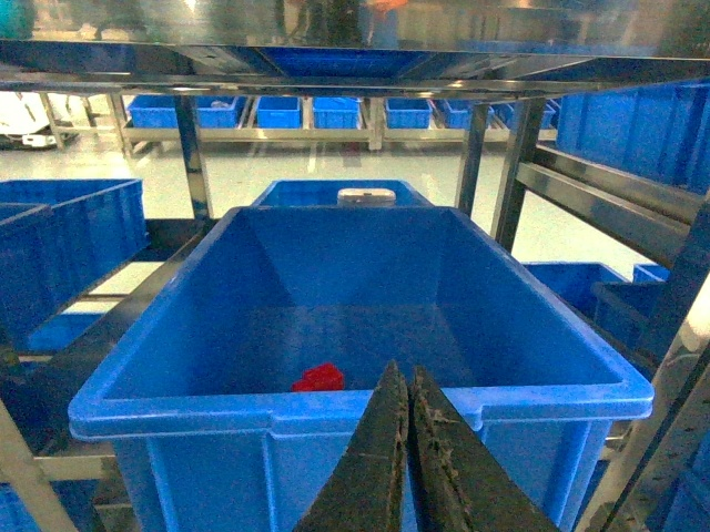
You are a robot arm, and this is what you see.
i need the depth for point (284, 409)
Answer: In this image, the depth of point (284, 409) is roughly 24.7 centimeters.
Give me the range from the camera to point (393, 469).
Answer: The z-distance from the camera to point (393, 469) is 6.8 centimeters.
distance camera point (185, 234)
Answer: In camera coordinates, point (185, 234) has a depth of 112.1 centimeters.
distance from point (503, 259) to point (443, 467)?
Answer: Measured in 3D, the distance from point (503, 259) to point (443, 467) is 44.7 centimeters.
